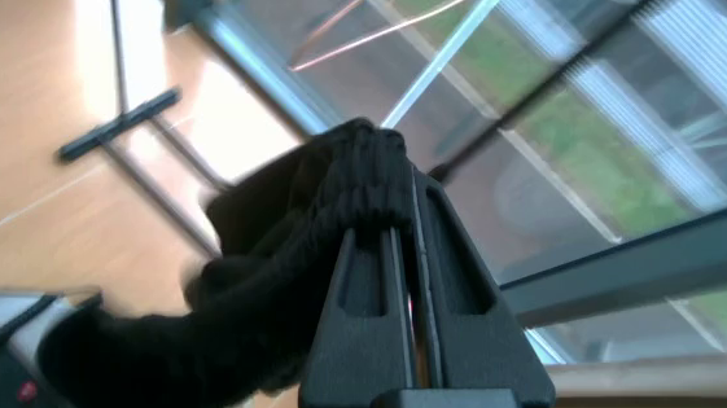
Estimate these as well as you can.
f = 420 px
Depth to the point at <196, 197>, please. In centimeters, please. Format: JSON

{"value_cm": 125.2}

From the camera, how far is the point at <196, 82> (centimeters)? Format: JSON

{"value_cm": 139.6}

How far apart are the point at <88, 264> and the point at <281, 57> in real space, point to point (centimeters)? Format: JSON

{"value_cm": 89.4}

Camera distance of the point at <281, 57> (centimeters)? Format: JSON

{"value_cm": 148.7}

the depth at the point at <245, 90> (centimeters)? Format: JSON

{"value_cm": 145.9}

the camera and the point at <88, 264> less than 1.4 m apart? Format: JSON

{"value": true}

